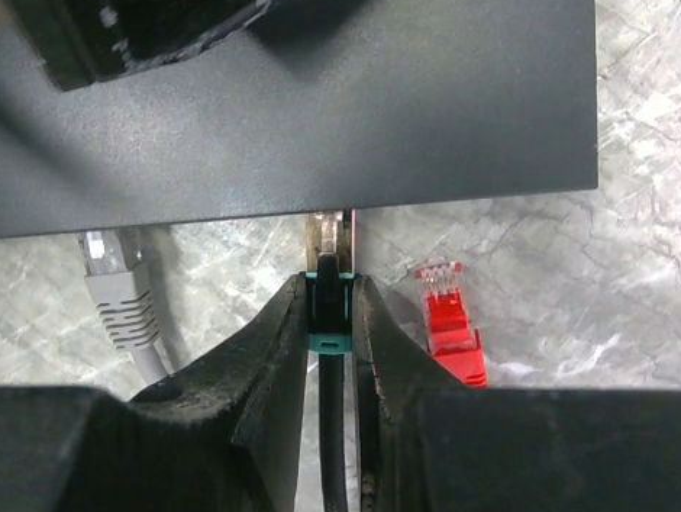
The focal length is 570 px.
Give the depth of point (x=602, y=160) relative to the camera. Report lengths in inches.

5.4 in

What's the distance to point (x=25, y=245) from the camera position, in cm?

16.0 cm

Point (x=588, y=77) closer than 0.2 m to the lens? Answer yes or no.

Yes

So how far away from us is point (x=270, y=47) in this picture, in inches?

4.5 in

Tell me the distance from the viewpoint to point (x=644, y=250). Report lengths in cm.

14.3 cm

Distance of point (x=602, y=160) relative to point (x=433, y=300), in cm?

5.5 cm

